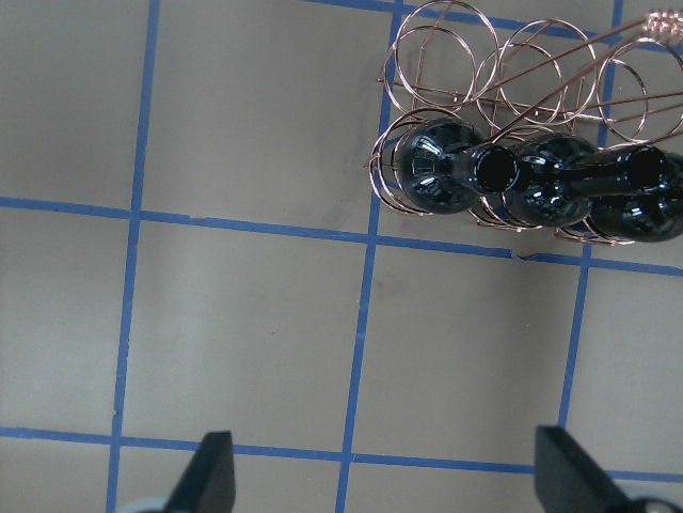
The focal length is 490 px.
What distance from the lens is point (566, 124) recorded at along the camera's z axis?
52.8 cm

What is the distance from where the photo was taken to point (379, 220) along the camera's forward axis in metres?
0.524

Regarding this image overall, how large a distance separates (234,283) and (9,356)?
0.242 metres

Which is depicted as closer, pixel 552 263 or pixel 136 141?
pixel 136 141

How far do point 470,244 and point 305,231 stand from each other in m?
0.177

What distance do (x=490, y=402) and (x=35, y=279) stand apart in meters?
0.499

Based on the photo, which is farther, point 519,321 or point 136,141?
point 519,321

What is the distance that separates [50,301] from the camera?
1.655ft

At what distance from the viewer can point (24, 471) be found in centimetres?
51.5

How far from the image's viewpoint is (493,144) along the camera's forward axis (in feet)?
0.885

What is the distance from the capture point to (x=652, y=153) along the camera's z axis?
0.289 m

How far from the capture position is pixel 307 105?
0.509 metres

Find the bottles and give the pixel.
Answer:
(448, 176)

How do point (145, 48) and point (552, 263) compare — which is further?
point (552, 263)

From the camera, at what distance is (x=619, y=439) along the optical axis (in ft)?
1.844

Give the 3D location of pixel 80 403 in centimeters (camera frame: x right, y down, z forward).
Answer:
(-28.0, 15.7, 51.4)

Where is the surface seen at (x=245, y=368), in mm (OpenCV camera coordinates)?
(-108, 122, 524)

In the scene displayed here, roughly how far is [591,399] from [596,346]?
60mm
